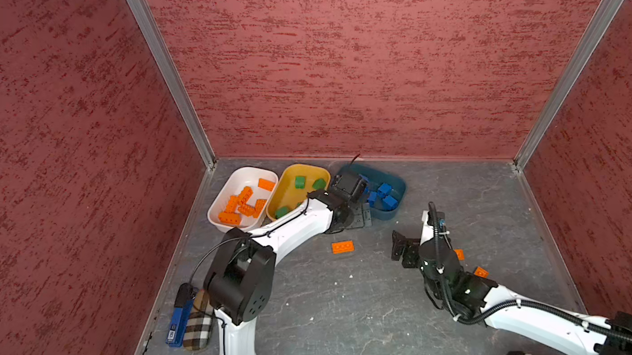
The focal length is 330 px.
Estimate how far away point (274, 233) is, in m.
0.55
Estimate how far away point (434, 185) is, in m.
1.17
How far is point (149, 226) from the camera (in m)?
0.91
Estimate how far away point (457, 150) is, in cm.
124.0
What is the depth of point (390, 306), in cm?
88.9
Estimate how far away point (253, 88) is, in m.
1.04
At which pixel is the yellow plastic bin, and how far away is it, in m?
(293, 183), 1.162 m
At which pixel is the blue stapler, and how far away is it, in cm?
(179, 318), 82.7 cm
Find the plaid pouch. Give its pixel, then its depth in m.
(198, 333), 0.803 m
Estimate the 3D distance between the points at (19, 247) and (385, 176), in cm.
88.8
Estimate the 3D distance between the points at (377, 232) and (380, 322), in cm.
28.0
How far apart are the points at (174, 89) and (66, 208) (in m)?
0.51
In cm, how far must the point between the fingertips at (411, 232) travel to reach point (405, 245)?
9.4
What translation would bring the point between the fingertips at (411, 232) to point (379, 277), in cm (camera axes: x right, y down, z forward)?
-7.4, 14.3, 10.6
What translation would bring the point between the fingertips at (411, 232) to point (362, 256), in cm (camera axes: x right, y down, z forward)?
-12.1, 9.0, 15.0
